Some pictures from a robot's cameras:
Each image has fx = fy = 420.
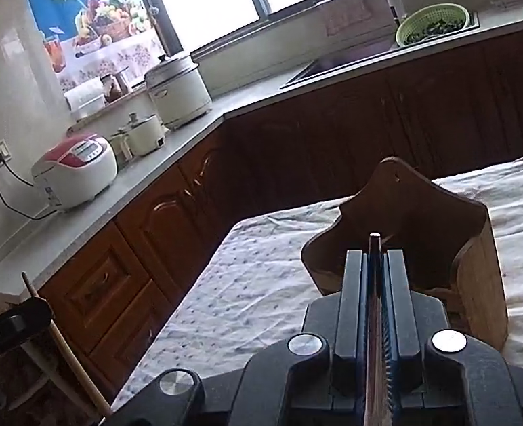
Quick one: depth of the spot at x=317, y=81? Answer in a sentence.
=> Seen from the camera, the spot at x=317, y=81 lies at a depth of 148 centimeters.
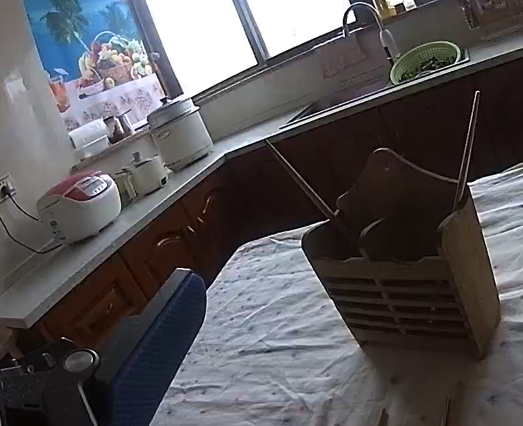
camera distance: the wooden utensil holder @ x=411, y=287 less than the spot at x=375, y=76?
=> yep
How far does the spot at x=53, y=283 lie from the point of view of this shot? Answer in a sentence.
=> In camera coordinates, the spot at x=53, y=283 has a depth of 113 centimeters.
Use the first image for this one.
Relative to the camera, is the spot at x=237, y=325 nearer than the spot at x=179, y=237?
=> yep
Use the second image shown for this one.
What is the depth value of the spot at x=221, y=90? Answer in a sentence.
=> By my estimate, the spot at x=221, y=90 is 240 centimeters from the camera.
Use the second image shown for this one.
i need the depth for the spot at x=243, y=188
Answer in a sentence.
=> The scene depth at the spot at x=243, y=188 is 186 centimeters.
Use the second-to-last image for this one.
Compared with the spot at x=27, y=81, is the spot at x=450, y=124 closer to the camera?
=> yep
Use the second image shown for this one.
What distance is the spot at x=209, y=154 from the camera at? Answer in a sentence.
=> The estimated depth of the spot at x=209, y=154 from the camera is 202 centimeters.
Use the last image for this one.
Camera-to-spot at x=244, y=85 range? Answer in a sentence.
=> The scene depth at the spot at x=244, y=85 is 231 centimeters.
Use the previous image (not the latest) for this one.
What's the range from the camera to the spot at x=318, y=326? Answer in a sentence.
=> The depth of the spot at x=318, y=326 is 9 centimeters.
